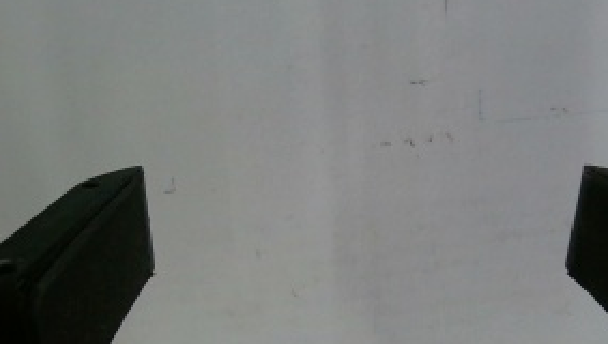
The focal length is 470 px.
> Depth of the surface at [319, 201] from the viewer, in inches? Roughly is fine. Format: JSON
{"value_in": 9}
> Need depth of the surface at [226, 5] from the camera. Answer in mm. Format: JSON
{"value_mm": 210}
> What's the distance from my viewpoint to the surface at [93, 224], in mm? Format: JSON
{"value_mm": 76}
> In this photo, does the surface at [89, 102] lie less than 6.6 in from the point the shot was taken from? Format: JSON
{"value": false}
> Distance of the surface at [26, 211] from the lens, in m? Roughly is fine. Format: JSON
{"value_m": 0.24}
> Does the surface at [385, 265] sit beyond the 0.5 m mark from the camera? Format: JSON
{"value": false}
